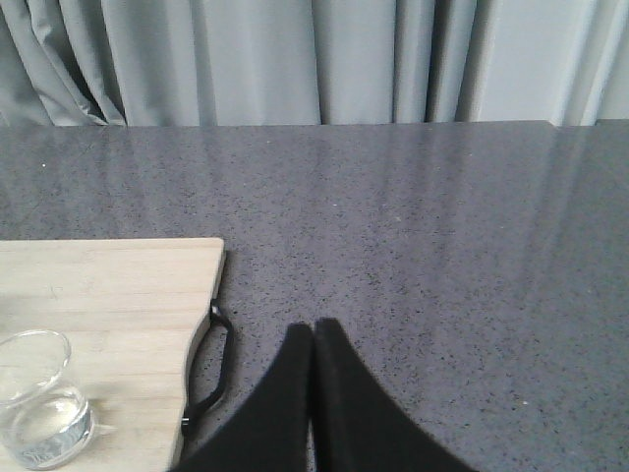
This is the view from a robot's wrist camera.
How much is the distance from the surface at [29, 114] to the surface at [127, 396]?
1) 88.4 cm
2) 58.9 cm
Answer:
2)
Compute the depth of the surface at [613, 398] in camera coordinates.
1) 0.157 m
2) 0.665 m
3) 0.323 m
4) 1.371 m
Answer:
3)
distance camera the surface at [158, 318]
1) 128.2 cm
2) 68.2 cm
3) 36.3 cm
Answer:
3)
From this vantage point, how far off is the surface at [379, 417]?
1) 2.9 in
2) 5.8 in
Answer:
1)
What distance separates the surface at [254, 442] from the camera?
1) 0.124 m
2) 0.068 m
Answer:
2)
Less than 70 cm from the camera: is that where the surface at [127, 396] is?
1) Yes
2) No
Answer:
1)
